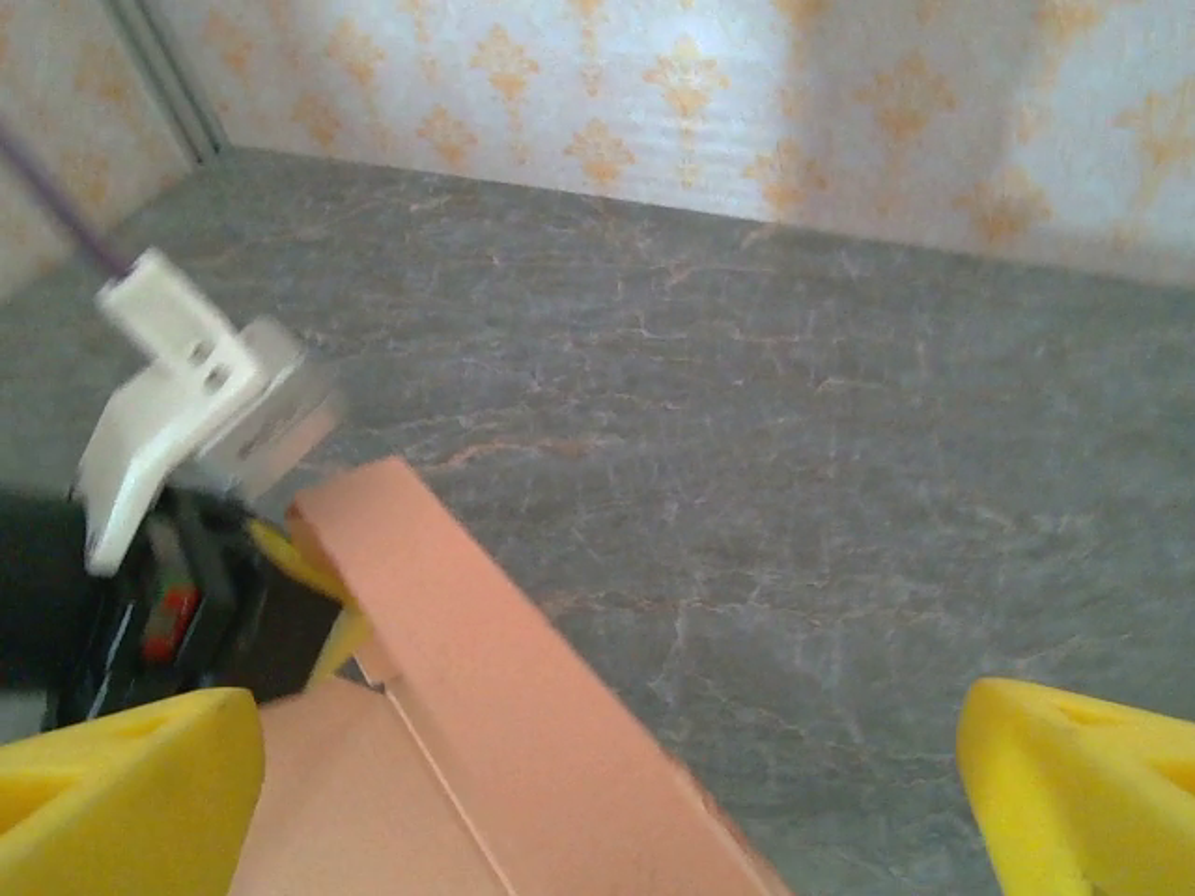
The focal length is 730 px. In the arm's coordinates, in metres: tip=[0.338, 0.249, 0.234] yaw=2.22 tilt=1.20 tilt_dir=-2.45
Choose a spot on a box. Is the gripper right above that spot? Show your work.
Box: at (488, 773)
Spot straight below the gripper: (654, 875)
Error right in the image ≈ -0.039 m
Error up in the image ≈ 0.022 m
Image right, in the arm's axes = (cos(yaw), sin(yaw)) = (cos(2.22), sin(2.22)) = (-0.605, 0.797)
Image up, in the arm's axes = (-sin(yaw), cos(yaw)) = (-0.797, -0.605)
Move = error right * image right + error up * image up = -0.039 * (-0.605, 0.797) + 0.022 * (-0.797, -0.605) = (0.006, -0.044) m
Target = tip + move = (0.338, 0.249) + (0.006, -0.044) = (0.344, 0.205) m
Distance to move = sqrt(0.006^2 + (-0.044)^2) = 0.044 m
Lined up (within 0.02 m)? 0.044 >= 0.02, so no
